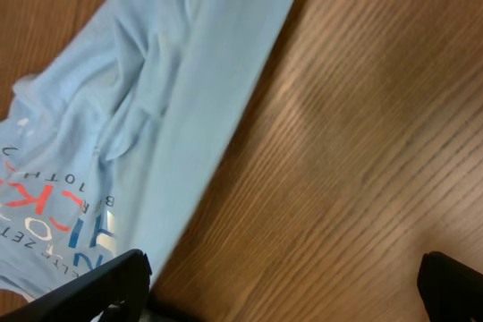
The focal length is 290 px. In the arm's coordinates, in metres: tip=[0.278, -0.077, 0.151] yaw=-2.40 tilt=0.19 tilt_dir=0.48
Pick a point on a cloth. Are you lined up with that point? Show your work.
Cloth: at (118, 128)
Where the gripper would land: (320, 131)
Error right in the image: about -0.191 m
Error up in the image: about -0.007 m
Image right, in the arm's axes = (cos(yaw), sin(yaw)) = (cos(-2.40), sin(-2.40)) = (-0.737, -0.675)
Image up, in the arm's axes = (-sin(yaw), cos(yaw)) = (0.675, -0.737)
Move = error right * image right + error up * image up = -0.191 * (-0.737, -0.675) + (-0.007) * (0.675, -0.737) = (0.136, 0.134) m
New position = tip + move = (0.278, -0.077) + (0.136, 0.134) = (0.414, 0.057) m
Length of the move = sqrt(0.136^2 + 0.134^2) = 0.191 m
Lined up (within 0.02 m)? 0.191 >= 0.02, so no
